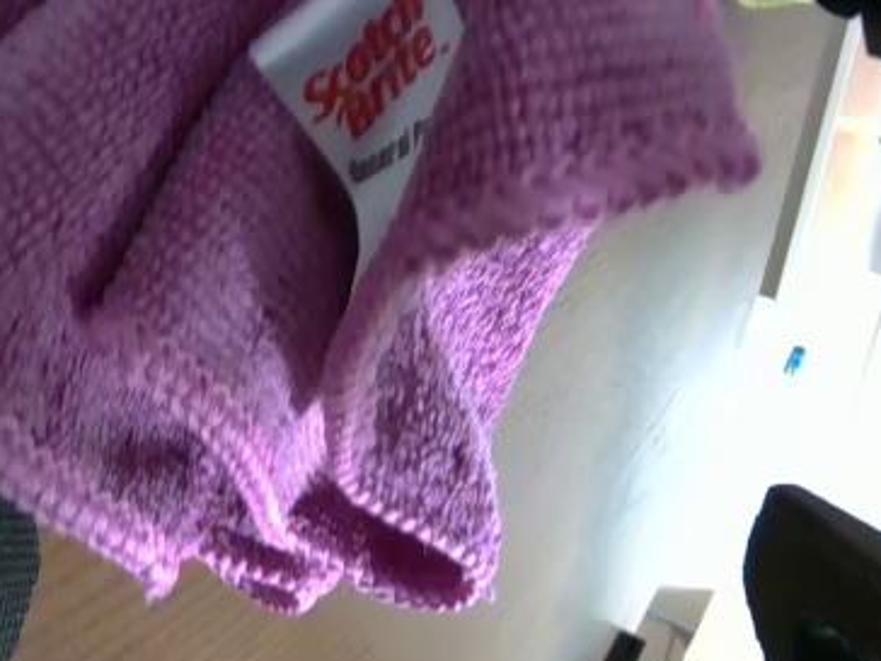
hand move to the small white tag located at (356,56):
0.2cm to the left, 5.3cm up, 1.4cm forward
